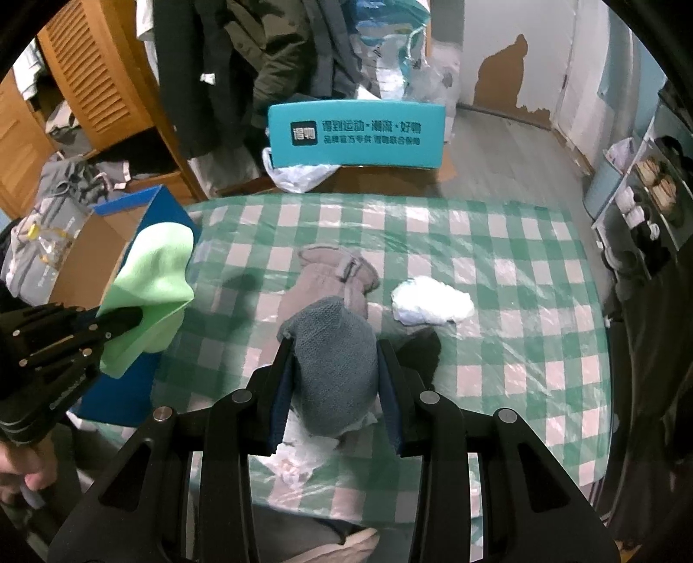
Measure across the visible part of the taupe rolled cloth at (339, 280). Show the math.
Actual size ≈ 9.2 cm
Opposite edges: (292, 287), (378, 276)
Size in pixels = √((378 − 292)² + (287 − 276)²) = 87 px
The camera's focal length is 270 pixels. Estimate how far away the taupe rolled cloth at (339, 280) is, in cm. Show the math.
Depth = focal length × actual size / size in pixels = 270 × 9.2 / 87 = 28.6 cm
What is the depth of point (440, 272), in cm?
31.5
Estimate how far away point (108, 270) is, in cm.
37.4
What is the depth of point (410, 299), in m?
0.268
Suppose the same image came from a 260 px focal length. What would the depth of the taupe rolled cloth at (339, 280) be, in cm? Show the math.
Depth = focal length × actual size / size in pixels = 260 × 9.2 / 87 = 27.5 cm
